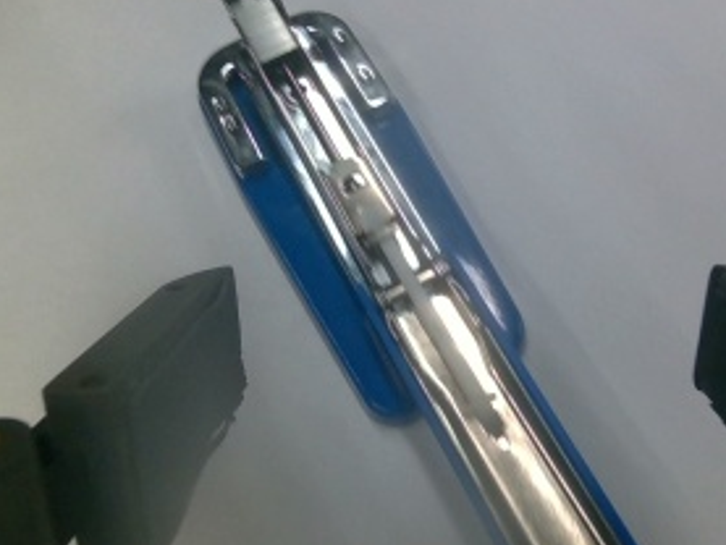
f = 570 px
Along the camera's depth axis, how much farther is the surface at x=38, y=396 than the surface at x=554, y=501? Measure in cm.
5.8 centimeters
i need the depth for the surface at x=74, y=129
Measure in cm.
20.3 centimeters
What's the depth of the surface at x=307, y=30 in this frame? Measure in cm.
18.1 centimeters
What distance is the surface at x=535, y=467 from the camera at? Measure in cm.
11.7 centimeters
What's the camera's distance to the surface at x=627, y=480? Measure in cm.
14.2 centimeters
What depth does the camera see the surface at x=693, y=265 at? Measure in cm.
15.8 centimeters
